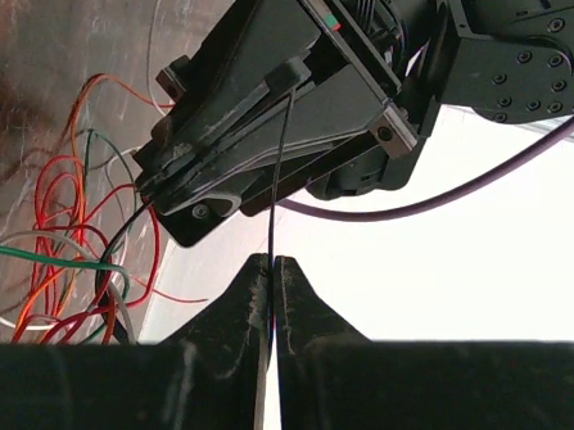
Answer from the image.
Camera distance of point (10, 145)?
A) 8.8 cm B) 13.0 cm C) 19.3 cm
C)
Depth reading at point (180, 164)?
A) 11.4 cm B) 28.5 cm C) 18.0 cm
A)
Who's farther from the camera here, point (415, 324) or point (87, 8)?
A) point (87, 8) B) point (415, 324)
B)
